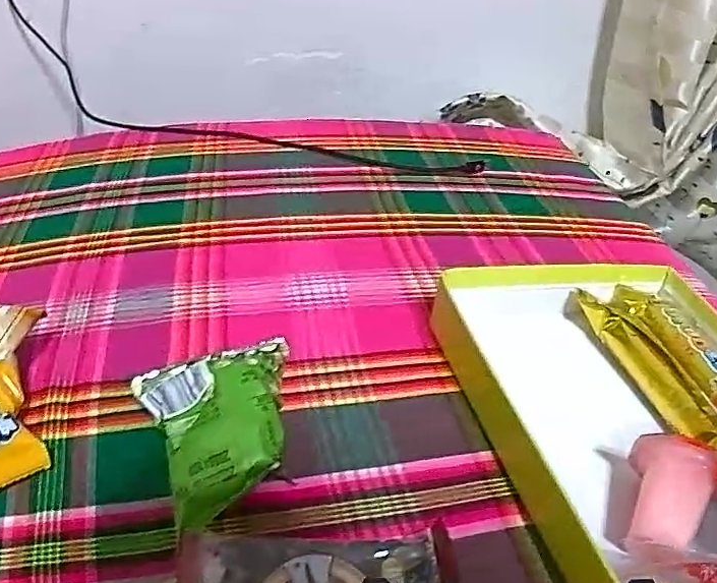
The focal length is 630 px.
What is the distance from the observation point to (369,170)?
48.3cm

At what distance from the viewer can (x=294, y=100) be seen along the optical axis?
74.9 centimetres

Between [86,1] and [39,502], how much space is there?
0.616 metres

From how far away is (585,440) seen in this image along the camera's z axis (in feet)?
0.859

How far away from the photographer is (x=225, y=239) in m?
0.382

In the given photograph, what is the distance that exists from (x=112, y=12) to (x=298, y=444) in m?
0.617

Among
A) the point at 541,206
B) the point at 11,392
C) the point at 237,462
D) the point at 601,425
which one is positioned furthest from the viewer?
the point at 541,206

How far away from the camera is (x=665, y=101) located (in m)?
0.720

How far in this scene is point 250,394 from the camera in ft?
0.736

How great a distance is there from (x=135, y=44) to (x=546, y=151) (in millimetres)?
481

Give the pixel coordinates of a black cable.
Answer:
(277, 141)

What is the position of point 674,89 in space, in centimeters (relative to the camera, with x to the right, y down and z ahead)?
(37.9, -27.9, 70.1)

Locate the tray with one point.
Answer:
(508,366)

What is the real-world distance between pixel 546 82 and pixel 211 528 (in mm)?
737

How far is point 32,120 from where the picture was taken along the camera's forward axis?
686 millimetres

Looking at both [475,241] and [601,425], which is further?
[475,241]

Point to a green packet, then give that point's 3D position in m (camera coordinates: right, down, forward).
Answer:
[218, 427], at (-0.051, 0.046, 0.216)

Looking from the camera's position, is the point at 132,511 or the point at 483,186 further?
the point at 483,186

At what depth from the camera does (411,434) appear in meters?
0.262

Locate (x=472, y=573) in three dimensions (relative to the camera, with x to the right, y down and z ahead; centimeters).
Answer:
(3.9, 10.1, 20.7)
